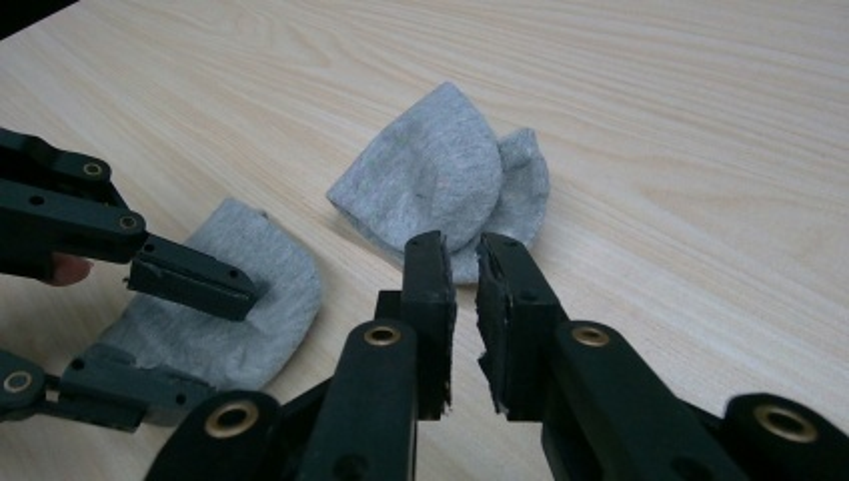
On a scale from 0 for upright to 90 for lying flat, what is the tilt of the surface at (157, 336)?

86 degrees.

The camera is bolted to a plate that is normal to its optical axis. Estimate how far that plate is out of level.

36 degrees.

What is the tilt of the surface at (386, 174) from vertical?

57 degrees.

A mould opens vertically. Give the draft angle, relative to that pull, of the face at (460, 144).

80 degrees.

